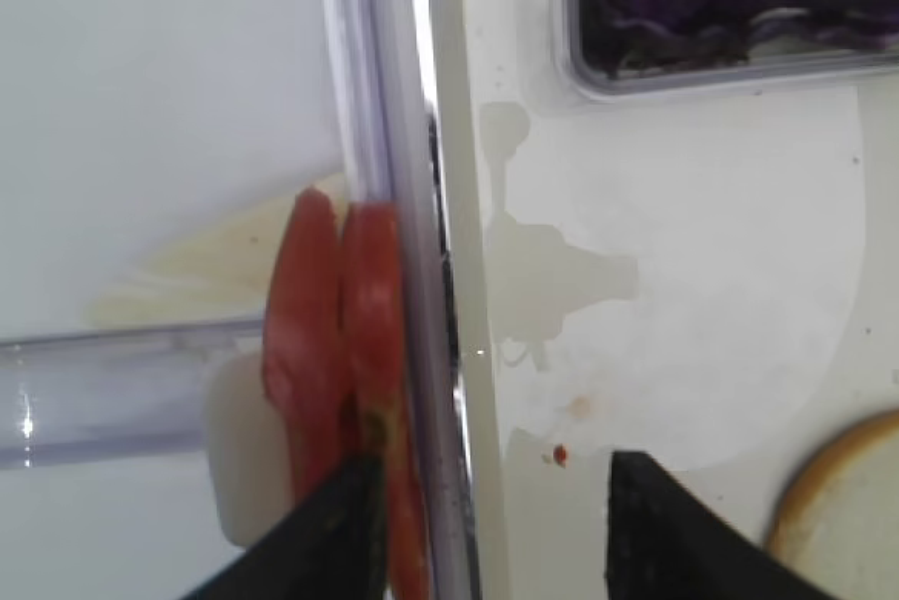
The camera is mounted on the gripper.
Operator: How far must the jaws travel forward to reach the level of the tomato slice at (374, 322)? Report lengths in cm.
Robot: around 3.0 cm
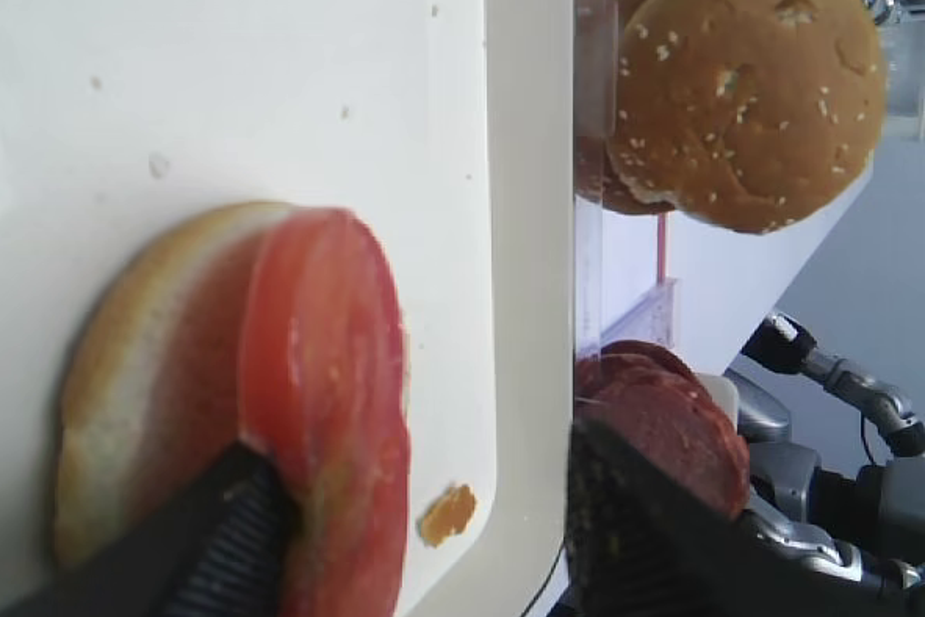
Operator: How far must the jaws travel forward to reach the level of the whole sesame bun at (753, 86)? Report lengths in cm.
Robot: around 12.2 cm
